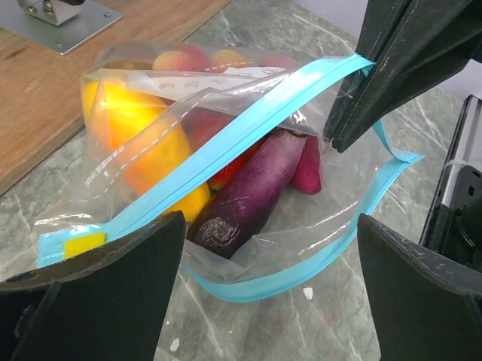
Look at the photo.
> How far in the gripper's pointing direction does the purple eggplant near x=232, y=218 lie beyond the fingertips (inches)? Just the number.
1.6
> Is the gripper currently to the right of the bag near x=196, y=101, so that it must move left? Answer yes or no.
yes
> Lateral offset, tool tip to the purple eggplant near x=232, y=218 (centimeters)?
left 3.0
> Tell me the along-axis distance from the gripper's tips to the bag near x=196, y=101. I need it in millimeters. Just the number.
67
